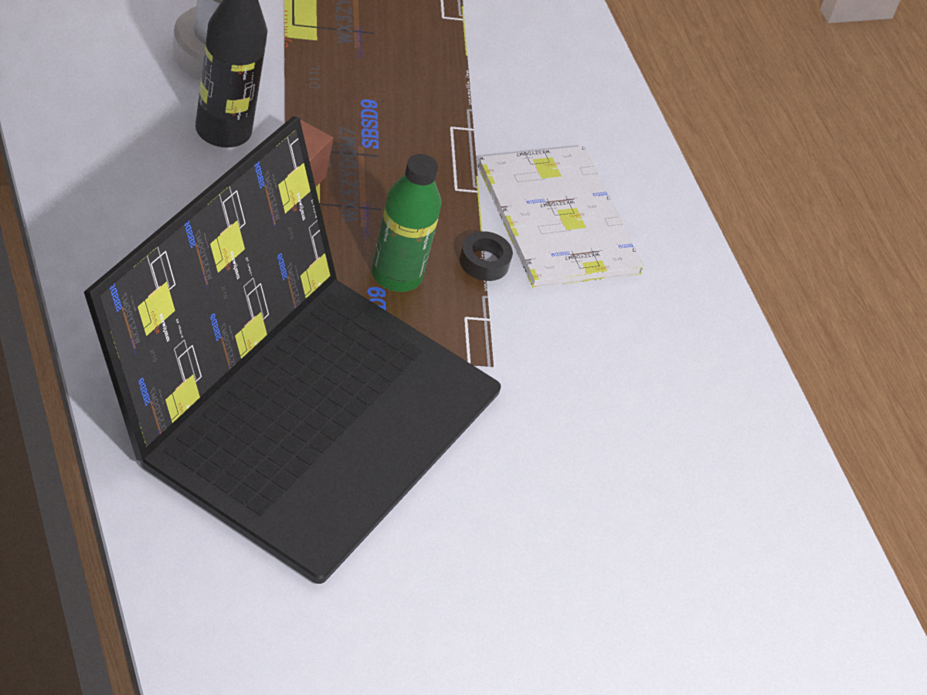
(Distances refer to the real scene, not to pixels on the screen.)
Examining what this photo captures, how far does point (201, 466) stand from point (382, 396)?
0.196 m

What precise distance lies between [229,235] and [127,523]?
27.9cm

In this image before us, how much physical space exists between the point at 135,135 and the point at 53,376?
0.709 metres

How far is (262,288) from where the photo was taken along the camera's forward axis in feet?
6.862

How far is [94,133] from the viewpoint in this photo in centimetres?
228.0

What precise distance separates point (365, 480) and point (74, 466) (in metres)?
0.897

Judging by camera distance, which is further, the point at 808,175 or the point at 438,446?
the point at 808,175

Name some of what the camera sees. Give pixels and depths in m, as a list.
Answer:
- laptop (275,367): 2.100 m

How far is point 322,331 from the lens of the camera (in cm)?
214.0

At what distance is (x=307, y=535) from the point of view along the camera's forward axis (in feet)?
6.491

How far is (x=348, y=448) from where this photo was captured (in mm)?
2052

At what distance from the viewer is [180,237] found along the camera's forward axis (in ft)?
6.479

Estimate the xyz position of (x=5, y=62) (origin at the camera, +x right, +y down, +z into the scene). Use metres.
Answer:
(-0.481, -0.300, 2.326)

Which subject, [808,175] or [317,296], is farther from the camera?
[808,175]

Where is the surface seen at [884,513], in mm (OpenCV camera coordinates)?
(577, 228, 3027)

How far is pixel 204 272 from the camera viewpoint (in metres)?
2.014

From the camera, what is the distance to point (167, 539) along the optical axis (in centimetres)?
196.5
